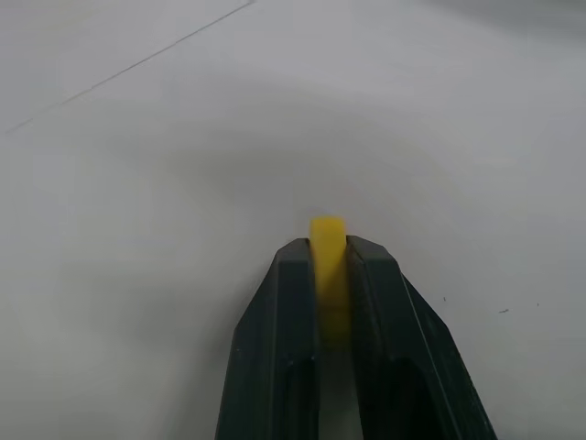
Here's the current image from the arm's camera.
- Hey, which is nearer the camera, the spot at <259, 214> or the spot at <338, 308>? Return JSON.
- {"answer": "spot at <338, 308>"}
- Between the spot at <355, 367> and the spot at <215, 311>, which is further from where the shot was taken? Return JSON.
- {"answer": "spot at <215, 311>"}
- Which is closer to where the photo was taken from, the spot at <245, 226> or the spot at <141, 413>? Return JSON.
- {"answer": "spot at <141, 413>"}
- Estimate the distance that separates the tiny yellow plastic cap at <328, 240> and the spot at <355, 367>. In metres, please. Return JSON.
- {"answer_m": 0.029}
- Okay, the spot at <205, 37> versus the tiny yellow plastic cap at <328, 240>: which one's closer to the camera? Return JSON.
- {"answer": "tiny yellow plastic cap at <328, 240>"}
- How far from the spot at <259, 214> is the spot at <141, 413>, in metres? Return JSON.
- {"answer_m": 0.061}
